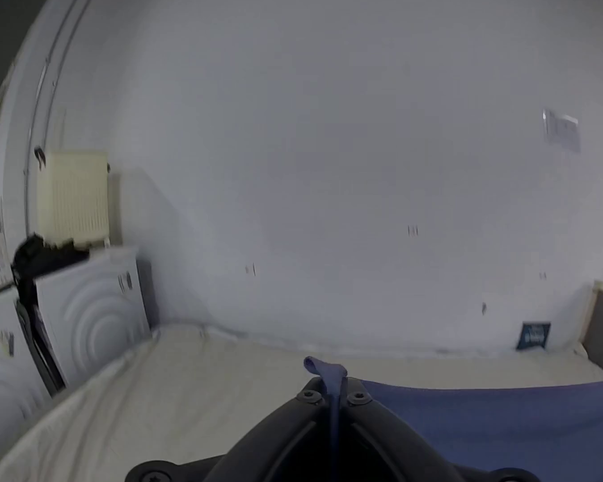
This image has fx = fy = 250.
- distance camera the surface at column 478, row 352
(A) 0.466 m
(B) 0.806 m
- (B) 0.806 m
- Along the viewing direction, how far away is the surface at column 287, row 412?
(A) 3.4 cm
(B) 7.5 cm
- (B) 7.5 cm
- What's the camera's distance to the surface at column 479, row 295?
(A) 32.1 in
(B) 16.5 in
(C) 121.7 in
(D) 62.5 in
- (A) 32.1 in
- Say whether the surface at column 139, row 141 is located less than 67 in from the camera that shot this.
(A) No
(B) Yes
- (B) Yes
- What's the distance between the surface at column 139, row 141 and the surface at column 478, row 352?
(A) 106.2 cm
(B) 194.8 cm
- (B) 194.8 cm
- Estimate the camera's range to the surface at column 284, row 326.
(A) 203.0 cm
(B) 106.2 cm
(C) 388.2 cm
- (B) 106.2 cm
